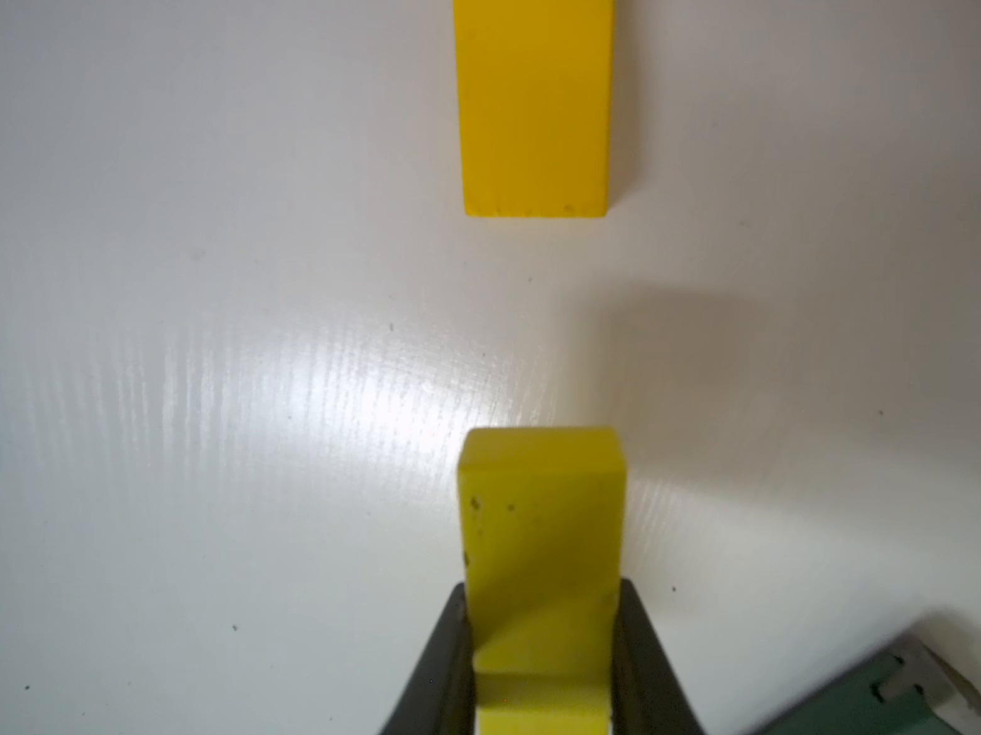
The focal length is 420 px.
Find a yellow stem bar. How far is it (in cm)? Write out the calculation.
Pixel: (535, 105)
Edges: (459, 108), (611, 108)
Apparent span = 611 − 459 = 152 px
Actual span ≈ 2.8 cm
Distance from the camera = focal length × actual span ÷ apparent span = 420 × 2.8 ÷ 152 = 7.7 cm
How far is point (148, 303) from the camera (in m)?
0.110
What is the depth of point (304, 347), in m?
0.111
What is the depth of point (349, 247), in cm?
10.3
